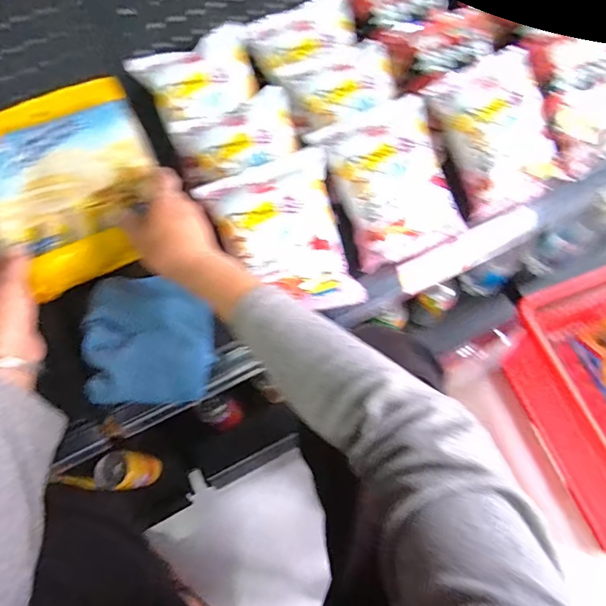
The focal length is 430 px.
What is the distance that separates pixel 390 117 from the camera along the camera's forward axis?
1.652 feet

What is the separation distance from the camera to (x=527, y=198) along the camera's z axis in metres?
0.539

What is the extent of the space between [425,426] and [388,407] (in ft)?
0.091

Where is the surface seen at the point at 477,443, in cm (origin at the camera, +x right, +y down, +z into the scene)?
(11.6, 9.3, 28.8)

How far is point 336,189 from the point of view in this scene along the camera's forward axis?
0.497 metres

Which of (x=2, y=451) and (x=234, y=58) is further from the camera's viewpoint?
(x=234, y=58)

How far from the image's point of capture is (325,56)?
1.793 feet

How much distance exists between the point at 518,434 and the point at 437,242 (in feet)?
1.727

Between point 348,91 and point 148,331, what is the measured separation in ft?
1.196

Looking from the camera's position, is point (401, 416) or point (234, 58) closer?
point (401, 416)

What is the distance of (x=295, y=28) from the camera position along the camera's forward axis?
1.856 feet

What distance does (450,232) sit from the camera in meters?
0.518

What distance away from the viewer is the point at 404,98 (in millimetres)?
518

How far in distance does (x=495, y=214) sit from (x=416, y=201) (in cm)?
12.1

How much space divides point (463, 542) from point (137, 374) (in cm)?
35.3

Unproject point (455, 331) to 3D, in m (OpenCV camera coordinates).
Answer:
(0.301, 0.055, 0.852)

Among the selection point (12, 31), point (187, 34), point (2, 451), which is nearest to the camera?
point (2, 451)

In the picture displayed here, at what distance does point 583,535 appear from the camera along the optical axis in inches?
30.02

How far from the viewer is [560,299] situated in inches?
26.79

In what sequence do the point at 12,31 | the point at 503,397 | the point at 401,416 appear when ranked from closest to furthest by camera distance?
the point at 401,416
the point at 12,31
the point at 503,397

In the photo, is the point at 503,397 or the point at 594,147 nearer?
the point at 594,147

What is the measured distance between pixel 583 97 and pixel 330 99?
0.325 metres

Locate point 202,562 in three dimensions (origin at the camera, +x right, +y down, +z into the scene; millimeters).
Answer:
(-178, 461, 768)
